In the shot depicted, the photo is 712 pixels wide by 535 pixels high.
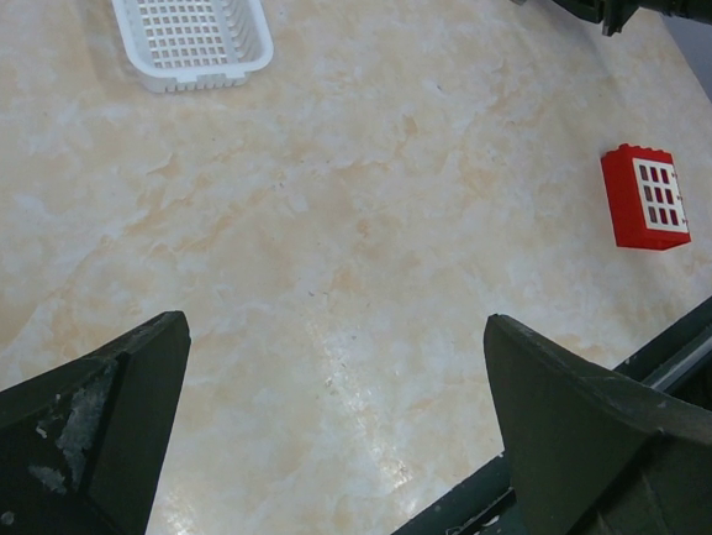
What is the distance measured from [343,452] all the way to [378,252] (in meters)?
0.15

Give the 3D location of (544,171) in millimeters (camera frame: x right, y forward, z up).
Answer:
(183, 526, 94)

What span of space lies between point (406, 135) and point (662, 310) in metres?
0.31

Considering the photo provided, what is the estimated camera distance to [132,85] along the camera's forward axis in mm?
387

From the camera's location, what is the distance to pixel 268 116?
1.393 ft

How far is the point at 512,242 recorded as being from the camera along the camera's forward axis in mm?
487

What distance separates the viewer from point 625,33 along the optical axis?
2.085ft

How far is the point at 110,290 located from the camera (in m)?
0.35

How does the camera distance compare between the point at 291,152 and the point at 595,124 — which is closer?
the point at 291,152

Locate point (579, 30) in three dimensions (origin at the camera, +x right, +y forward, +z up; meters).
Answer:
(0.251, 0.604, 0.267)

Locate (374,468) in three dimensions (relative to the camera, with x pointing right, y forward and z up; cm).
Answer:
(1.3, 38.5, -14.4)

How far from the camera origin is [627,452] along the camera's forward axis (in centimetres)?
7.7

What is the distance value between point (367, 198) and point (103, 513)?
0.36 m

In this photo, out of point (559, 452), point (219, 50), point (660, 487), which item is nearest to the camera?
point (660, 487)

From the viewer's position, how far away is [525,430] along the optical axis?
0.12 metres

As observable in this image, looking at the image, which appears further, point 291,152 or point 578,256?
point 578,256

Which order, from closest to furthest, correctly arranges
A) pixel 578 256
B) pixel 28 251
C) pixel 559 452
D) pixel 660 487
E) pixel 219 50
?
pixel 660 487, pixel 559 452, pixel 28 251, pixel 219 50, pixel 578 256

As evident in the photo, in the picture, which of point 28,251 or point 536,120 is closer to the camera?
point 28,251

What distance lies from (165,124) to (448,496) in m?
0.35

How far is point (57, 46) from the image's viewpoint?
1.224 feet

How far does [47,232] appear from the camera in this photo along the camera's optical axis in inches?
13.37

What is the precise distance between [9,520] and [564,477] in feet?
0.29

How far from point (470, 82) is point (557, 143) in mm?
109
